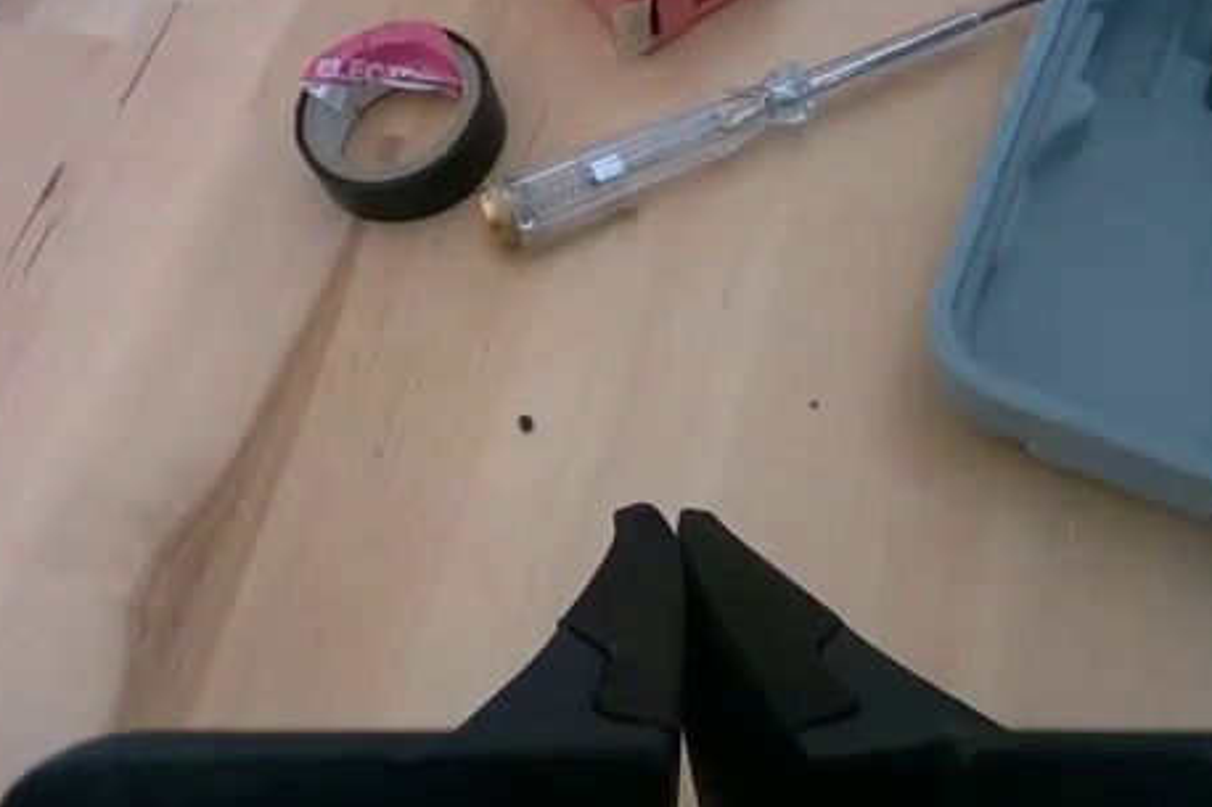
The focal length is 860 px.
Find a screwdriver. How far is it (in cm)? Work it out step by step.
Pixel: (538, 207)
Edge pixels: (488, 227), (986, 26)
Size in pixels = sqrt((986 - 488)**2 + (227 - 26)**2) = 537 px
Physical size ~ 11.5 cm
Depth = focal length * physical size / size in pixels = 860 * 11.5 / 537 = 18.4 cm
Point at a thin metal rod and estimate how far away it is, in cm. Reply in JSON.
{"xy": [951, 30], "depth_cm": 17.8}
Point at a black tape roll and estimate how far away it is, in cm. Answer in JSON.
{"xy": [403, 191], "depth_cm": 17.2}
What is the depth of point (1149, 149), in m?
0.161
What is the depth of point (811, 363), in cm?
15.8
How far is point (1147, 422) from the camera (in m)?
0.144
